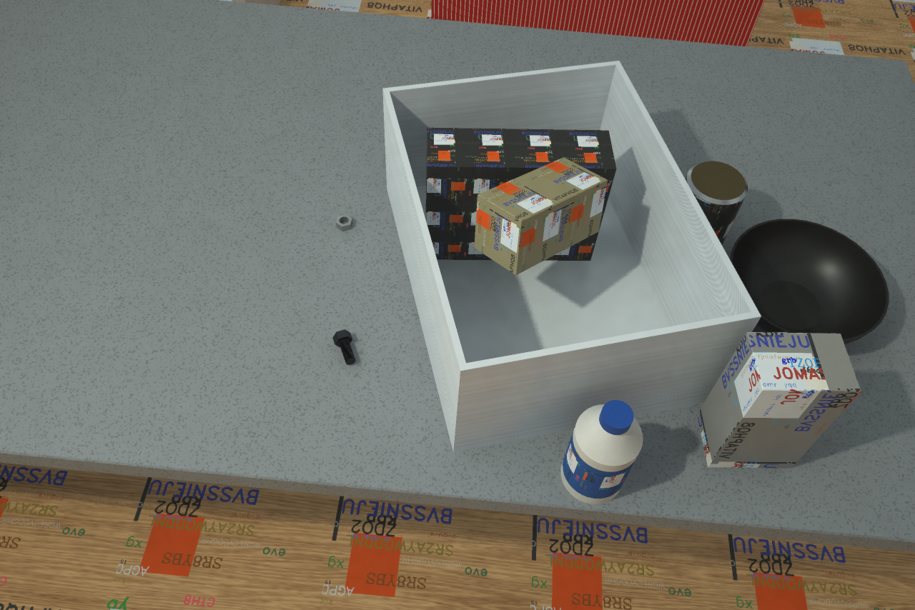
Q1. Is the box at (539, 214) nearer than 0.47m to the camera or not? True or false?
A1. false

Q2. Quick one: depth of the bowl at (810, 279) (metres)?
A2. Depth: 1.009m.

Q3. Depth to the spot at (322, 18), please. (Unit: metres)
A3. About 1.300m.

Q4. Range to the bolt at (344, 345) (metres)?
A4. Somewhere near 0.913m.

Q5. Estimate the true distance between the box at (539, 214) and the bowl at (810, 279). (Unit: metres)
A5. I'd say 0.427m.

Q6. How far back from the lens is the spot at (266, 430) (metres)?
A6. About 0.861m from the camera.

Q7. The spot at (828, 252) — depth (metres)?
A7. It's 1.000m away.

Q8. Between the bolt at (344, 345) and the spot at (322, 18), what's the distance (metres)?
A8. Around 0.653m, point to point.

